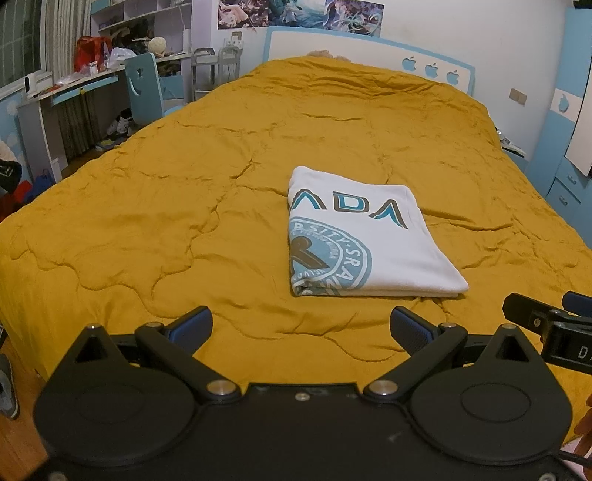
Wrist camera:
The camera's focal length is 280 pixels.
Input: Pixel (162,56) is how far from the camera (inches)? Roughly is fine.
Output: 48 inches
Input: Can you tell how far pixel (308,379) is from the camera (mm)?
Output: 250 millimetres
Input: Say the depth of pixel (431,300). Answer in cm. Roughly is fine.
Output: 35 centimetres
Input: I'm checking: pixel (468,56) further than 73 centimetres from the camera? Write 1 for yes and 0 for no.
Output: 1
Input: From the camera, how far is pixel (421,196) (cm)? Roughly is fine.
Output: 57 centimetres
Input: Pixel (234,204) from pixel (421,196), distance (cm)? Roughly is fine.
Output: 41 centimetres
